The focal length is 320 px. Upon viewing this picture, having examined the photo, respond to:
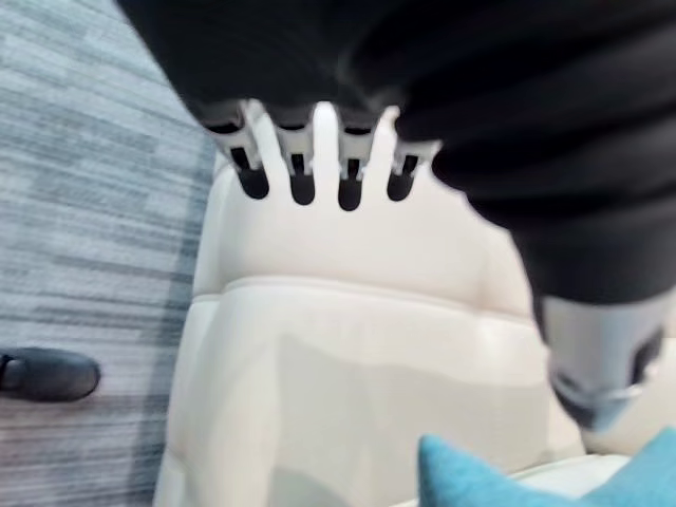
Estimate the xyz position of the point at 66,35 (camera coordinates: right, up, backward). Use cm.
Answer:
(-47.4, 38.6, -53.0)

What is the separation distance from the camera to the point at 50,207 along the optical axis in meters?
0.477

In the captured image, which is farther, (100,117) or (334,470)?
(100,117)

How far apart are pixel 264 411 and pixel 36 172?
1.739 ft

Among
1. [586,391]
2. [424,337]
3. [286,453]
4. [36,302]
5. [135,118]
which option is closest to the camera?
[586,391]

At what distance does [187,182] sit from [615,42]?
64.7 cm

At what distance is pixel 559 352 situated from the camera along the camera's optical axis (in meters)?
0.119

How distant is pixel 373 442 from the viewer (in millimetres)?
266

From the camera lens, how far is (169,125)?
1.944 feet

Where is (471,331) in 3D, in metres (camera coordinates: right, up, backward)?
(0.145, -0.078, -0.367)

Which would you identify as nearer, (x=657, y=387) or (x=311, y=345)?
(x=311, y=345)

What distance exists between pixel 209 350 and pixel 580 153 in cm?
28.8

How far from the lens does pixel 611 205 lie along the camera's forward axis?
0.073 meters

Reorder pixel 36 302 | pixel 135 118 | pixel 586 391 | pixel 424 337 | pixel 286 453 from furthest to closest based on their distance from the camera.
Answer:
pixel 135 118, pixel 36 302, pixel 424 337, pixel 286 453, pixel 586 391

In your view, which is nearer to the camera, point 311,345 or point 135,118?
point 311,345

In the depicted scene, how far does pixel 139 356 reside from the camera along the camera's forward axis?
1.659 ft

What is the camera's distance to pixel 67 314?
467 millimetres

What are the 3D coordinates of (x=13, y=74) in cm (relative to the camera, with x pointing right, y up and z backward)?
(-51.6, 29.4, -48.2)

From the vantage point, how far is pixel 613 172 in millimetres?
68

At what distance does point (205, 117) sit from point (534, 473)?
48.4 cm

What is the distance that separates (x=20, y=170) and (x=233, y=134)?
58.4 centimetres

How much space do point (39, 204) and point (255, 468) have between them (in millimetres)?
515

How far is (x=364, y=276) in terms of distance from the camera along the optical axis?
296 mm
